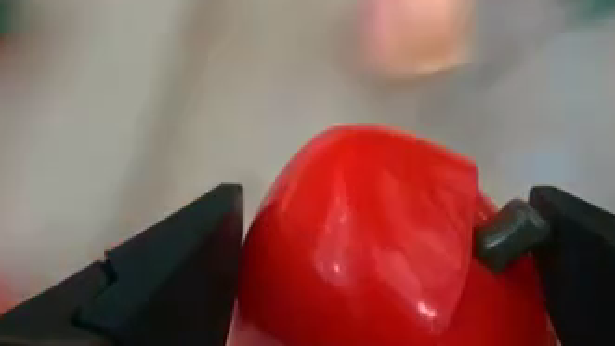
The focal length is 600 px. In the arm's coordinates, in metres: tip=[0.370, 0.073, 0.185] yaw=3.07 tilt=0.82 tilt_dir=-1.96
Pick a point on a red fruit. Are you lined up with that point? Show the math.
Red fruit: at (381, 287)
Spot straight below the gripper: (387, 211)
Gap right in the image ≈ -0.010 m
Gap up in the image ≈ -0.017 m
Image right, in the arm's axes = (cos(yaw), sin(yaw)) = (cos(3.07), sin(3.07)) = (-0.997, 0.072)
Image up, in the arm's axes = (-sin(yaw), cos(yaw)) = (-0.072, -0.997)
Move = gap right × image right + gap up × image up = -0.010 × (-0.997, 0.072) + (-0.017) × (-0.072, -0.997) = (0.011, 0.016) m
Target = tip + move = (0.370, 0.073) + (0.011, 0.016) = (0.381, 0.089) m
Distance to move = √(0.011² + 0.016²) = 0.019 m
Lined up (within 0.02 m)? 0.019 < 0.02, so yes
